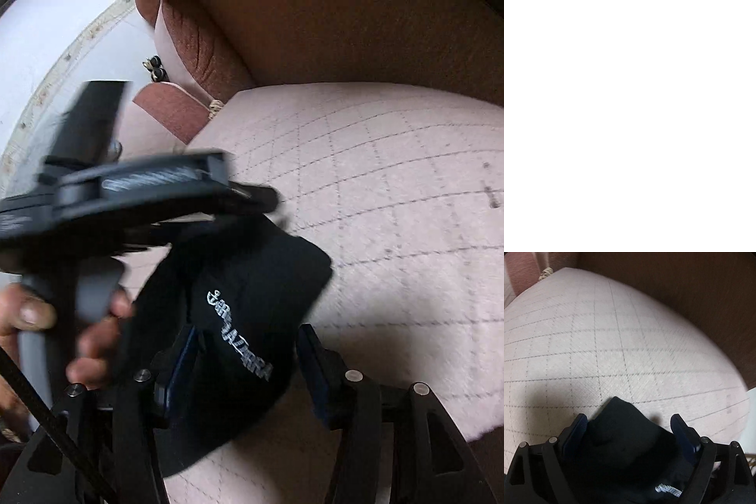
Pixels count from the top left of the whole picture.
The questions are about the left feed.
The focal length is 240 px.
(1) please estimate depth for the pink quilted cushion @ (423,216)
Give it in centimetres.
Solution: roughly 12.2 cm
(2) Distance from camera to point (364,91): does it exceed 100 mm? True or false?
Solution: true
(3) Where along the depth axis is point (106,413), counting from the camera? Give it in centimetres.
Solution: roughly 5.8 cm
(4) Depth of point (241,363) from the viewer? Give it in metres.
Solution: roughly 0.140 m
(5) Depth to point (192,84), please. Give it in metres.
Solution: roughly 0.491 m
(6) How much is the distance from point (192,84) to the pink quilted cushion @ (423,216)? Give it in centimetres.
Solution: roughly 61.2 cm
